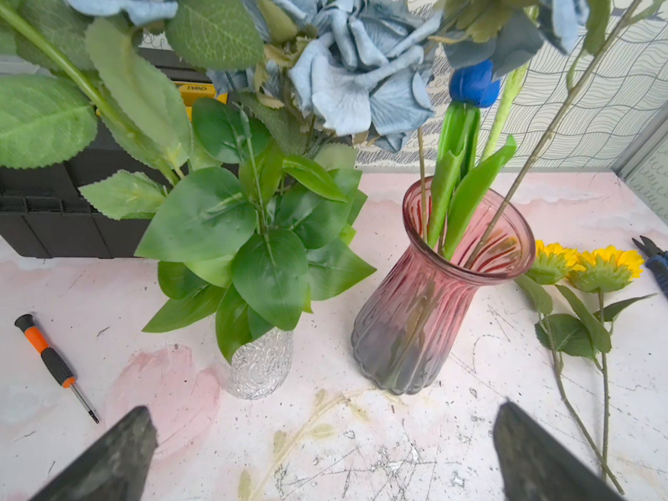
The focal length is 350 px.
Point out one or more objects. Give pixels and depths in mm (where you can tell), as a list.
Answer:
- orange-handled screwdriver (56, 361): 349 mm
- clear vase (262, 371)

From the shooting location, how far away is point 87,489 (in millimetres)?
70

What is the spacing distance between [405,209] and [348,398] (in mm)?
223

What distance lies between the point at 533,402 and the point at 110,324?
0.491 meters

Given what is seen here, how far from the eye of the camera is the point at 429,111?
216 millimetres

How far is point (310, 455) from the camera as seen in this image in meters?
0.350

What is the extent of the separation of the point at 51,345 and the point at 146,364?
103mm

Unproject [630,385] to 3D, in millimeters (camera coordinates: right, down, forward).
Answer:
(366, 155, 450)

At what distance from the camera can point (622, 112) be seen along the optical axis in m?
0.679

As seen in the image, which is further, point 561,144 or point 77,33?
point 561,144

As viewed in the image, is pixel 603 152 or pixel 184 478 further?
pixel 603 152

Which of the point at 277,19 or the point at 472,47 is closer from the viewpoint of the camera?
the point at 277,19

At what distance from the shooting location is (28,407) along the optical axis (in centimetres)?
33.2

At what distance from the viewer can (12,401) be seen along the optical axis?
1.089 feet

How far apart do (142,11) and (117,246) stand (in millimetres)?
364

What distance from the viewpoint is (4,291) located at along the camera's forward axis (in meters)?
0.392

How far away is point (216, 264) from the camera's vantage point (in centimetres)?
19.5

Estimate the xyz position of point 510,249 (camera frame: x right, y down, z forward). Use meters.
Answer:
(0.135, -0.002, 0.270)
